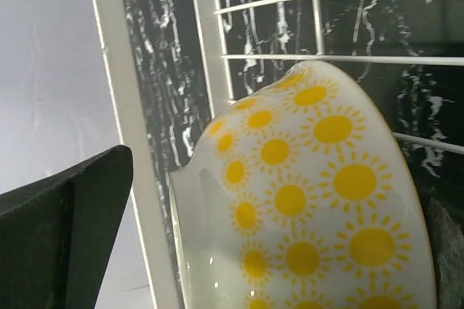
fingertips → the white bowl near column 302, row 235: 5.7 centimetres
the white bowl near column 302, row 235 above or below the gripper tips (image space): below
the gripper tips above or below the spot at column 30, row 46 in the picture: below
